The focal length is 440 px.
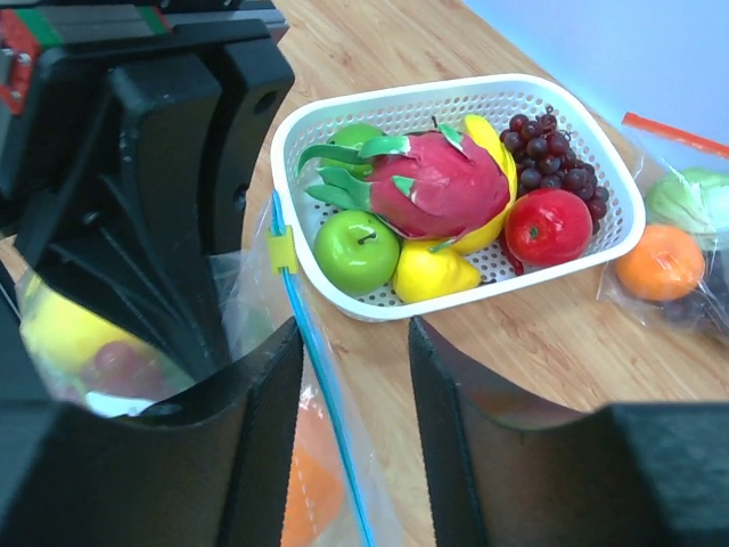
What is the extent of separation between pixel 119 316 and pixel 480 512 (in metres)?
0.13

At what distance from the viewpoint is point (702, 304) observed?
439 millimetres

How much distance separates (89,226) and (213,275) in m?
0.04

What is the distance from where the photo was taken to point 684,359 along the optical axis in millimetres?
472

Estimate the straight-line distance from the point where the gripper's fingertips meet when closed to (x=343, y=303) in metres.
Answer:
0.20

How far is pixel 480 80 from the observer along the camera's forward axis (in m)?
0.49

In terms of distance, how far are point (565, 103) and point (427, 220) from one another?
0.26m

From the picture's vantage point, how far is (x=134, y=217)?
10.4cm

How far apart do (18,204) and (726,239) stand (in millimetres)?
579

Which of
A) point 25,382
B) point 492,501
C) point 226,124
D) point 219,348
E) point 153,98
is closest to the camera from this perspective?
point 492,501

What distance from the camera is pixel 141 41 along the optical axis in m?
0.08

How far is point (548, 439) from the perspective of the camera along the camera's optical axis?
0.04 meters

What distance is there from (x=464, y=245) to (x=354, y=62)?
0.33m

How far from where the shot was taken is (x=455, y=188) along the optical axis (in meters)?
0.35

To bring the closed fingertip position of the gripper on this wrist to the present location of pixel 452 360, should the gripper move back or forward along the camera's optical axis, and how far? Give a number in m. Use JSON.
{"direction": "back", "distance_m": 0.046}

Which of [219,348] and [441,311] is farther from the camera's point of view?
[441,311]

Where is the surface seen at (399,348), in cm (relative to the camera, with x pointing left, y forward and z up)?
(-3.9, 43.6, -7.6)

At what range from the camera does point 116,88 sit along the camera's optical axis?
0.263 ft

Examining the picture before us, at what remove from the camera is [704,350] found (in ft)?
1.57

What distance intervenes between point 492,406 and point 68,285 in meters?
0.14

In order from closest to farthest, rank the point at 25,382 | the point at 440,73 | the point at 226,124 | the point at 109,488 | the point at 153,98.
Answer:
the point at 109,488 < the point at 153,98 < the point at 226,124 < the point at 25,382 < the point at 440,73

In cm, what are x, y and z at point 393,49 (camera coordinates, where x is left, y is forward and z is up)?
(-4.8, 61.8, 31.2)

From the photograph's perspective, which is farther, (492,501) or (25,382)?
(25,382)

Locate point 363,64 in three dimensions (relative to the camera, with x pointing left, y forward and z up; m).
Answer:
(-0.006, 0.598, 0.281)

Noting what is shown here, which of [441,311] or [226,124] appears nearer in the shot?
[226,124]

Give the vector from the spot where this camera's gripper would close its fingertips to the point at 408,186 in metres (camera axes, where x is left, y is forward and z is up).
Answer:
(-0.040, 0.202, 0.088)

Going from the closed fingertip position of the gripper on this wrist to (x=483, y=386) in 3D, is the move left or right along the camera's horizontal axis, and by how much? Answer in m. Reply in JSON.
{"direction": "right", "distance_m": 0.026}
